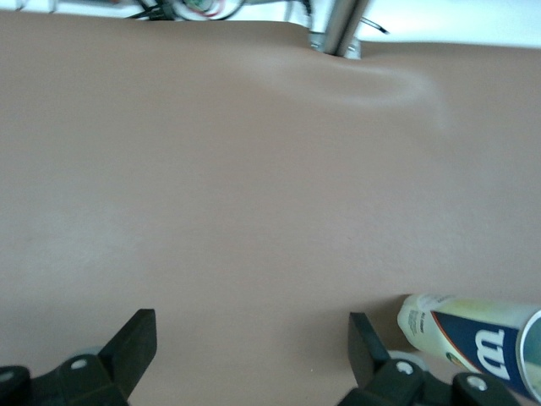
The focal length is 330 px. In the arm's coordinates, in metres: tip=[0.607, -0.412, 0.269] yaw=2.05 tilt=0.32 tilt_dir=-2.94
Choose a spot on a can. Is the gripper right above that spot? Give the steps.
Can: pixel (491, 337)
Going straight down, the gripper lands at: (247, 300)
Gap right in the image ≈ 0.199 m
Gap up in the image ≈ -0.025 m
Image right, in the arm's axes = (cos(yaw), sin(yaw)) = (cos(2.05), sin(2.05)) = (-0.461, 0.887)
Image up, in the arm's axes = (-sin(yaw), cos(yaw)) = (-0.887, -0.461)
Move = gap right × image right + gap up × image up = 0.199 × (-0.461, 0.887) + (-0.025) × (-0.887, -0.461) = (-0.070, 0.188) m
Goal = tip + move = (0.607, -0.412) + (-0.070, 0.188) = (0.537, -0.224) m
Distance to move = √((-0.070)² + 0.188²) = 0.201 m
Lined up (within 0.02 m)? 0.201 ≥ 0.02, so no
